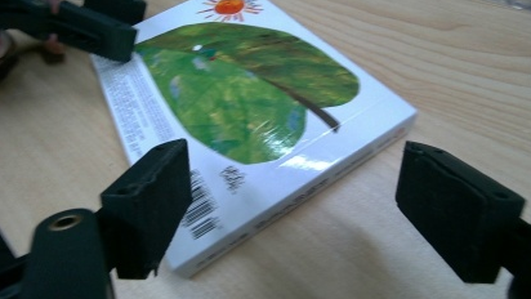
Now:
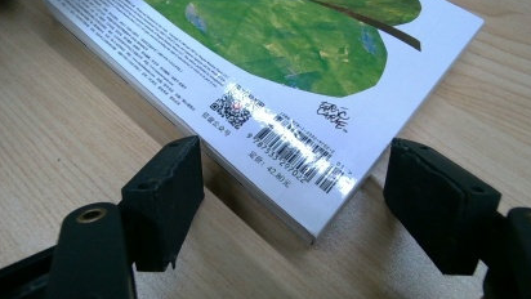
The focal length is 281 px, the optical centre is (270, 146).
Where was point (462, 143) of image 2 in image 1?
[412, 133]
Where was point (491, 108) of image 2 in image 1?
[439, 104]
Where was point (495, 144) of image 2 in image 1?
[440, 132]
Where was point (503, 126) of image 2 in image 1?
[447, 117]
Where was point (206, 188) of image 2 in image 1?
hidden
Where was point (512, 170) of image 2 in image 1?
[452, 150]
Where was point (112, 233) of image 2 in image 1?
on the gripper
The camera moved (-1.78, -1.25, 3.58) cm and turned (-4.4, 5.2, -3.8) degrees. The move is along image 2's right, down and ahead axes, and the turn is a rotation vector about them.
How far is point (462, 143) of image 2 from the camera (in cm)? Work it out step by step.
Match in image 1: (412, 133)
Lens distortion: small
With the camera's turn undone = (412, 133) rotated by (4.4, -5.2, 3.8) degrees = (383, 121)
Parallax in x = 383 - 462 = -79 px
Pixels from centre = 383 - 270 = 113 px
Depth = (focal length × move right - pixels from centre × move ahead) / parallax = (281 × (-1.78) - 113 × 3.58) / (-79) = (-500.18 - 404.54) / (-79) = -904.72 / (-79) = 11.5 cm
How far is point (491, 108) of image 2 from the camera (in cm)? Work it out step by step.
Match in image 1: (439, 104)
Lens distortion: small
With the camera's turn undone = (439, 104) rotated by (4.4, -5.2, 3.8) degrees = (411, 94)
Parallax in x = 411 - 491 = -80 px
Pixels from centre = 411 - 270 = 141 px
Depth = (focal length × move right - pixels from centre × move ahead) / parallax = (281 × (-1.78) - 141 × 3.58) / (-80) = (-500.18 - 504.78) / (-80) = -1004.96 / (-80) = 12.6 cm
